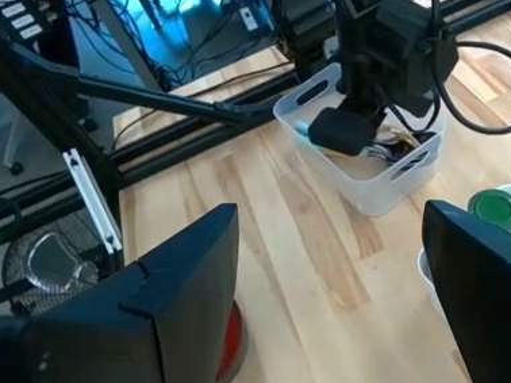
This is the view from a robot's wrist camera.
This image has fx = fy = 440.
How far does the white bin @ (372, 183) sit from the gripper fingertips? Give it in meters. No need to be exact. 0.39m.
